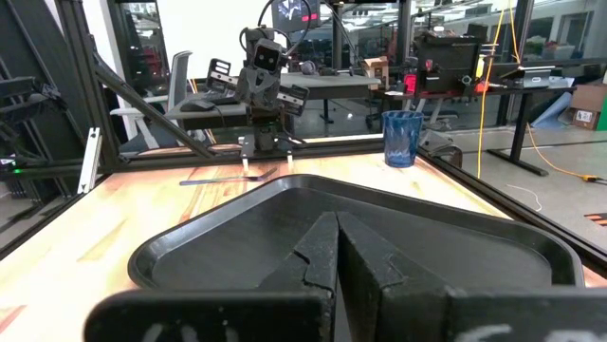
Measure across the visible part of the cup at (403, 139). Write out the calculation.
True size ~ 7.5 cm
Edges: (383, 139), (418, 139)
Apparent size = 418 - 383 = 35 px
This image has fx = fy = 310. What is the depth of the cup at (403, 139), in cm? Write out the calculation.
Depth = focal length * true size / apparent size = 310 * 7.5 / 35 = 66.4 cm
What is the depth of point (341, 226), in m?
0.09
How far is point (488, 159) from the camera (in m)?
3.14
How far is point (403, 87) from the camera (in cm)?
242.7
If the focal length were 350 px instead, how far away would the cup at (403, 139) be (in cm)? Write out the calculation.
Depth = focal length * true size / apparent size = 350 * 7.5 / 35 = 75.0 cm
